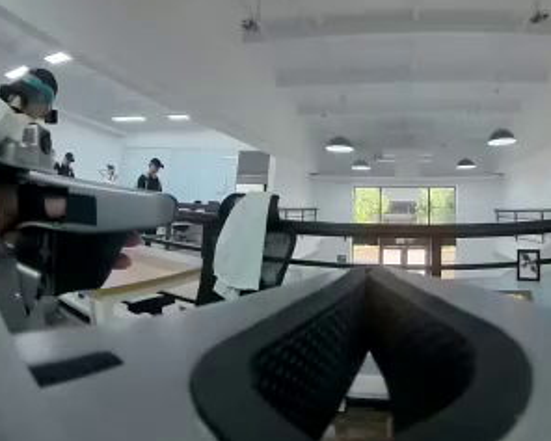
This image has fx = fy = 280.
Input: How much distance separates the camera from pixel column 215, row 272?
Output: I'd estimate 5 ft.
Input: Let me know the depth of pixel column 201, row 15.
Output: Its depth is about 11 ft.
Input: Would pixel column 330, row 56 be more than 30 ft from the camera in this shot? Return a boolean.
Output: false
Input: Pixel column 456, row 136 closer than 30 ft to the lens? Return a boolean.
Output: true
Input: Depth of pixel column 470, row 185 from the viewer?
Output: About 20 ft from the camera.
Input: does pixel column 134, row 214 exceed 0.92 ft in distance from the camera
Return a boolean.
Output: false
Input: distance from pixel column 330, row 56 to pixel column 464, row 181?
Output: Estimated: 16 ft.
